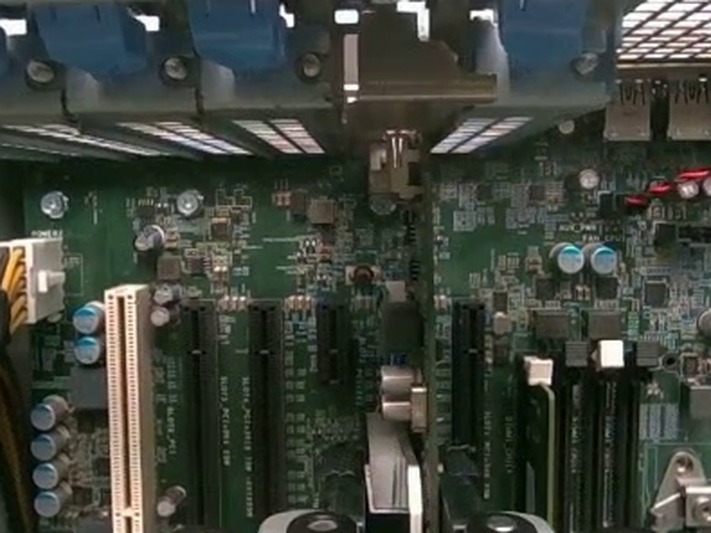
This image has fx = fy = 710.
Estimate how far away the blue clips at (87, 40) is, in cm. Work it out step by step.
Real span: about 1.3 cm
Edges: (43, 42), (145, 39)
Apparent span = sqrt((145 - 43)^2 + (42 - 39)^2) = 102 px
Depth = focal length * real span / apparent span = 710 * 1.3 / 102 = 9.0 cm
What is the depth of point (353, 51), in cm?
10.6
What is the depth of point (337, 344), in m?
0.21
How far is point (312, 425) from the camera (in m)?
0.22
